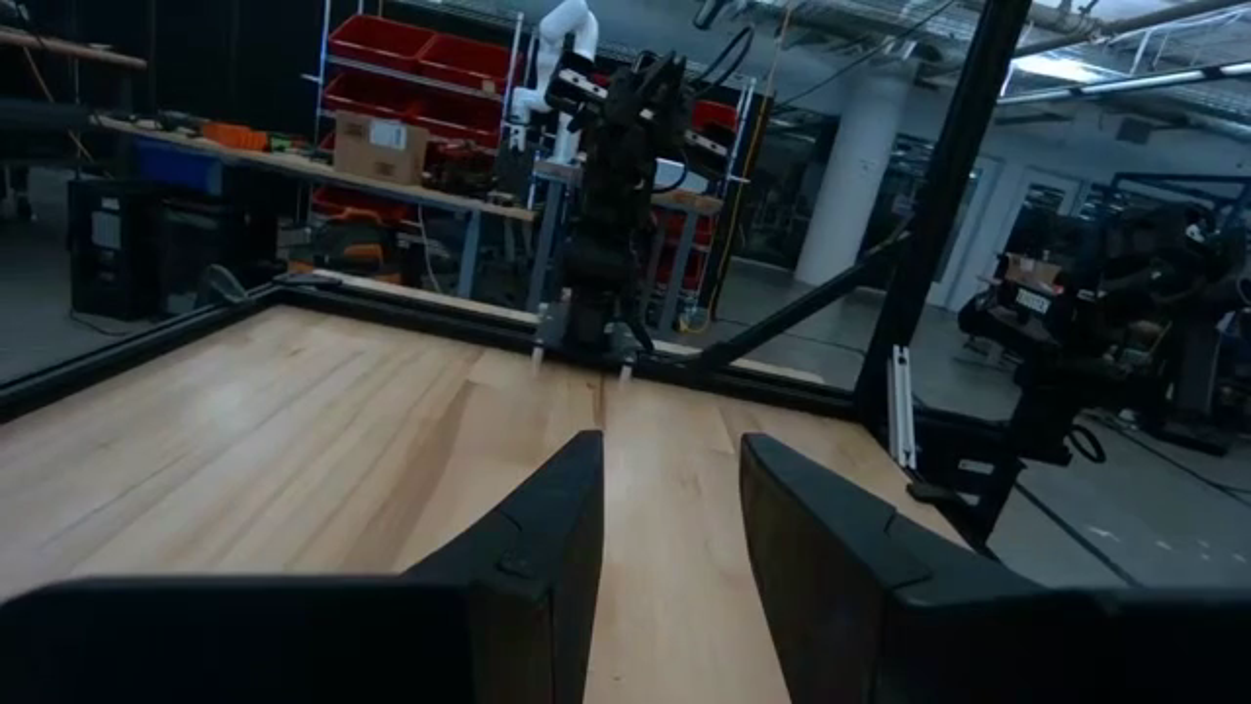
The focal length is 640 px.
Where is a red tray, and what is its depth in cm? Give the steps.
Pixel: (372, 40)
Endpoints: (334, 31), (418, 51)
Span in the image = sqrt((418 - 334)**2 + (51 - 31)**2) = 86 px
Actual span ~ 50.8 cm
Depth = focal length * actual span / span in the image = 640 * 50.8 / 86 = 378.0 cm
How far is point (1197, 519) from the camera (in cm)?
315.9
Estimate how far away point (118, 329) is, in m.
2.525
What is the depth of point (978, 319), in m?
0.826
